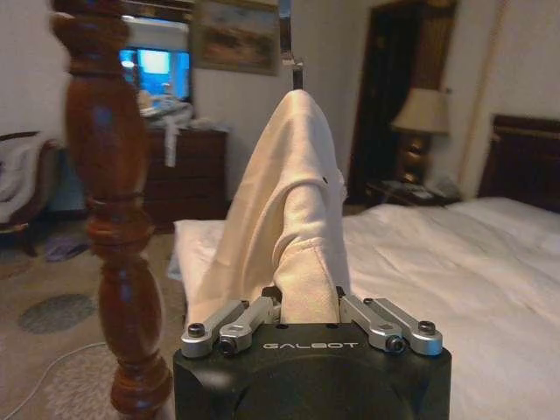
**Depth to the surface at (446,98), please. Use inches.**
108.6

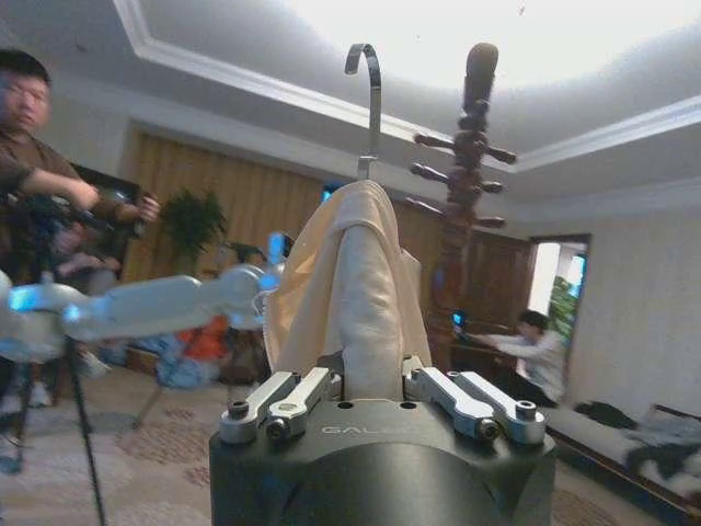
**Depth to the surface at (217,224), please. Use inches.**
180.2

